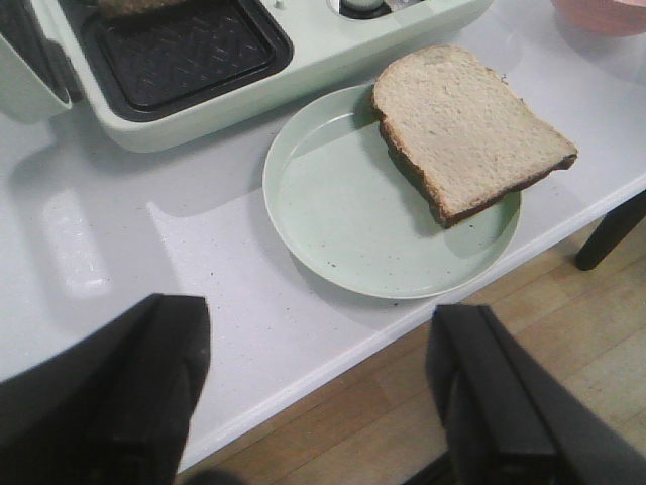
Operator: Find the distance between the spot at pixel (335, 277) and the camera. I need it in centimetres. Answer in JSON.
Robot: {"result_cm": 33.6}
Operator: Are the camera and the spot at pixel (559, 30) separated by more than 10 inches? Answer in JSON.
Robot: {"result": true}
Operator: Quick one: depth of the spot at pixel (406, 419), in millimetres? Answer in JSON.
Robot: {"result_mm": 1017}
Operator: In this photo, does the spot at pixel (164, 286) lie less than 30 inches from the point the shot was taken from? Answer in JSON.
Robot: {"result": true}
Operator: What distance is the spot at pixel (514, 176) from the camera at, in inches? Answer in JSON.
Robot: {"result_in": 13.5}
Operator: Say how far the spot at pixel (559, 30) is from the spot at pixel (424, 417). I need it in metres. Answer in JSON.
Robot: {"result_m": 0.801}
